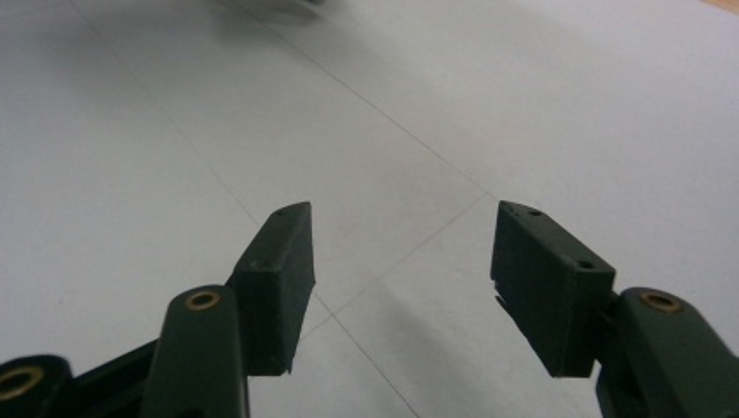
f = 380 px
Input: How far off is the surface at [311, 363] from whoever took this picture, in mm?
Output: Looks like 134 mm.
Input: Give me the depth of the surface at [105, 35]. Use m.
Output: It's about 0.247 m away.
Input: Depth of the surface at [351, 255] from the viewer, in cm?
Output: Roughly 16.0 cm.
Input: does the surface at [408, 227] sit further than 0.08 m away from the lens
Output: Yep
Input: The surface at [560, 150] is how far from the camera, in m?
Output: 0.201 m.
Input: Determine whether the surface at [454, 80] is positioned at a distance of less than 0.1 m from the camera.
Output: Nope
